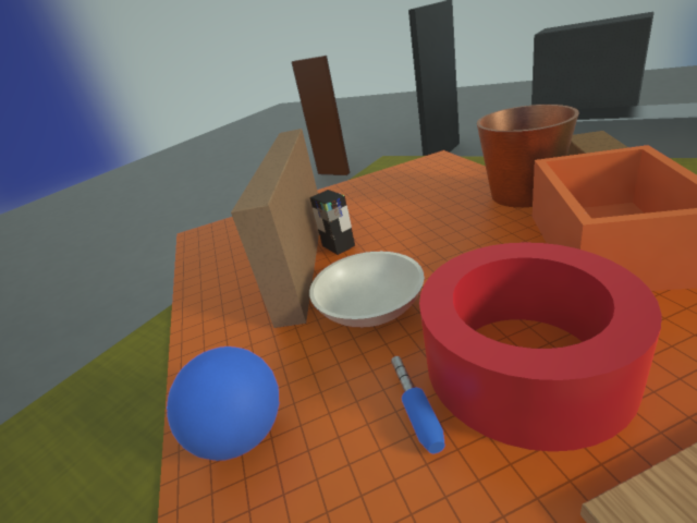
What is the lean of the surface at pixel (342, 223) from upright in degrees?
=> 0 deg
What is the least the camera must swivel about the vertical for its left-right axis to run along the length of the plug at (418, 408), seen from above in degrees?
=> 77 deg
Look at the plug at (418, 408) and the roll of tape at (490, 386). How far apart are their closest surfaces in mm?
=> 8 mm
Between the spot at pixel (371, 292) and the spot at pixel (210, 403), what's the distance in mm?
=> 157 mm
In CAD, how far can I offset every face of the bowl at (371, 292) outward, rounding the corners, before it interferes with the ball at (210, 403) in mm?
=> 56 mm
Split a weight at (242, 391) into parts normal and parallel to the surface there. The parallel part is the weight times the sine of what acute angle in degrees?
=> 51 deg
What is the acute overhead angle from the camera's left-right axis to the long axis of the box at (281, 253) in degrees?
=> 90 deg
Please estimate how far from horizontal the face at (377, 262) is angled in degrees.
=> 62 deg
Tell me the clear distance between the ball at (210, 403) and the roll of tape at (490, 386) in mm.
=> 84 mm
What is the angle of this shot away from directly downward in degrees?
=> 60 deg
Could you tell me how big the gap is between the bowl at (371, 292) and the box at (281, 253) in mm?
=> 8 mm
